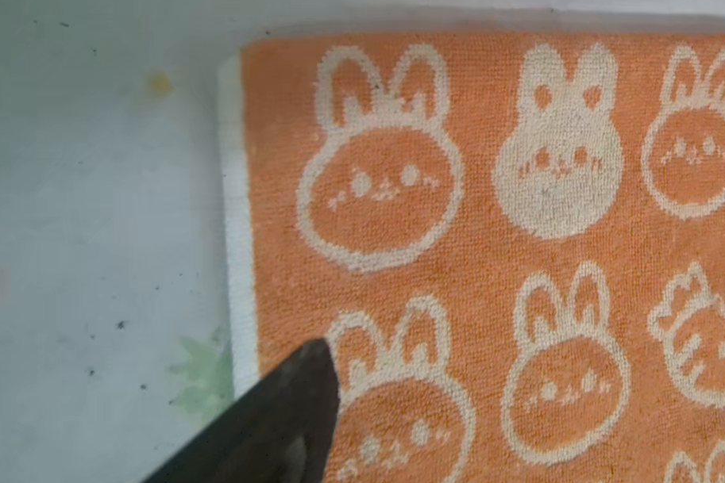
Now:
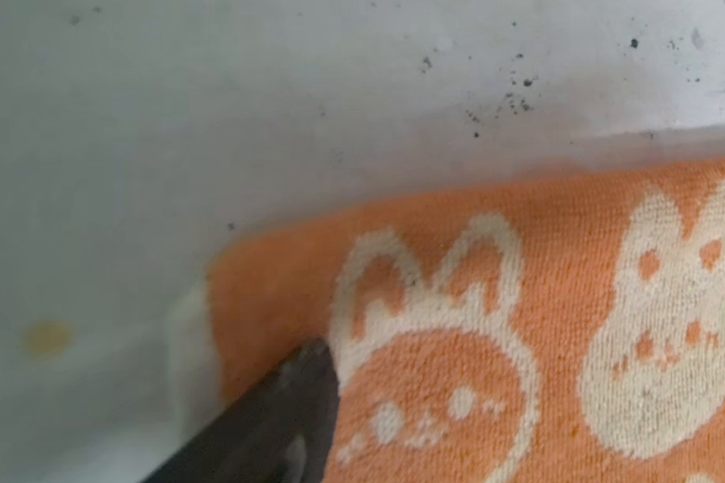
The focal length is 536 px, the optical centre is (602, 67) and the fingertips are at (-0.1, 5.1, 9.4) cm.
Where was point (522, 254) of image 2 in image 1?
[448, 74]
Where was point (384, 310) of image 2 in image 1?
[357, 106]
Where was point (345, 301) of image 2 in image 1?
[332, 90]
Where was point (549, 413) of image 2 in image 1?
[471, 193]
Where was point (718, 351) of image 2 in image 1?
[601, 172]
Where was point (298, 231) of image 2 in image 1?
[295, 39]
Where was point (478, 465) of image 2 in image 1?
[421, 220]
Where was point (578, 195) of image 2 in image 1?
[485, 38]
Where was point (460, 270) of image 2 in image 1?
[407, 80]
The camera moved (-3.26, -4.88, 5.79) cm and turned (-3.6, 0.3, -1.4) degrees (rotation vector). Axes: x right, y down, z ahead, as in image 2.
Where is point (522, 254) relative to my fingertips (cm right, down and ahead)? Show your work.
In image 1: (448, 74)
Lens distortion: small
Corrected for the turn = (448, 74) rotated by (3.6, -0.3, 1.4) degrees = (445, 36)
Disparity in y = 36 - 254 = -218 px
Pixels from centre = 36 - 67 = -31 px
Depth = (focal length * move down - pixels from centre * move ahead) / disparity = (536 * (-4.88) - (-31) * 5.79) / (-218) = (-2615.68 - (-179.49)) / (-218) = -2436.19 / (-218) = 11.2 cm
Right of the camera: about -1.7 cm
Down from the camera: about 3.7 cm
Offset = (right, down, depth) - fingertips = (-1.7, 3.7, 11.2) - (-0.1, 5.1, 9.4) = (-1.6, -1.4, 1.8) cm
If I closed now, would that point be between the fingertips? no
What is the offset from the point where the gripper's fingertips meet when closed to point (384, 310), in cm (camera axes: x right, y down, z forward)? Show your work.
In image 1: (357, 106)
Lens distortion: small
Corrected for the turn = (357, 106) rotated by (3.6, -0.3, 1.4) degrees = (354, 66)
Disparity in y = 66 - 310 = -244 px
Pixels from centre = 66 - 67 = -1 px
Depth = (focal length * move down - pixels from centre * move ahead) / disparity = (536 * (-4.88) - (-1) * 5.79) / (-244) = (-2615.68 - (-5.79)) / (-244) = -2609.89 / (-244) = 10.7 cm
Right of the camera: about -4.3 cm
Down from the camera: about 4.6 cm
Offset = (right, down, depth) - fingertips = (-4.3, 4.6, 10.7) - (-0.1, 5.1, 9.4) = (-4.2, -0.5, 1.3) cm
If I closed now, would that point be between the fingertips? maybe
